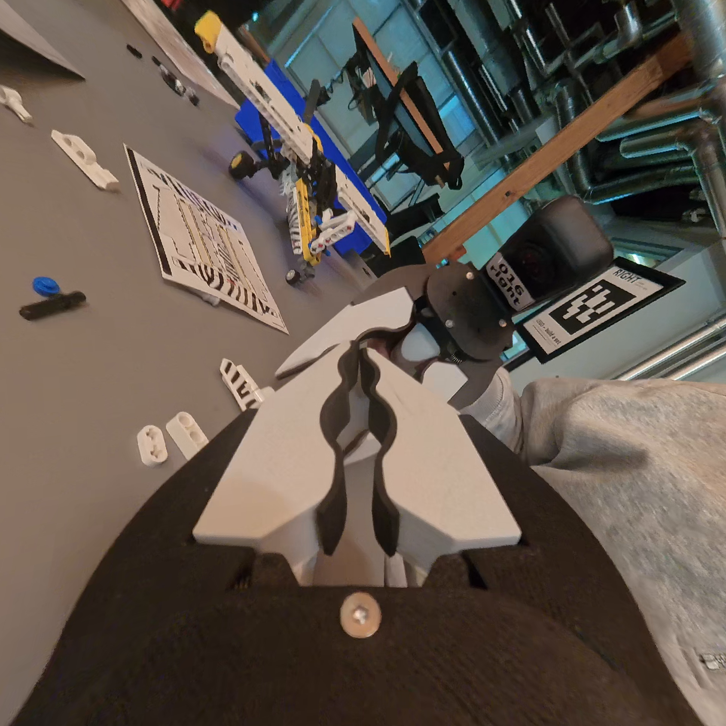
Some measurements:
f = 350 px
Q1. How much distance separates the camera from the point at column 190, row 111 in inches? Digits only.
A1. 17.5

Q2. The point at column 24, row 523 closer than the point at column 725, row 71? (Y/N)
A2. Y

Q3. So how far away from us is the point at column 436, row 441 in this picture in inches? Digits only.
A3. 3.3

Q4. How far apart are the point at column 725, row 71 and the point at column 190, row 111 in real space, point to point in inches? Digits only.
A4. 123.7

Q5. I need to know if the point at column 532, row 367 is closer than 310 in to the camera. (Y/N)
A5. Y

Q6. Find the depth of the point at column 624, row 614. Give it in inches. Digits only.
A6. 2.0

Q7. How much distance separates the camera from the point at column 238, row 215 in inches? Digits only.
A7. 14.2

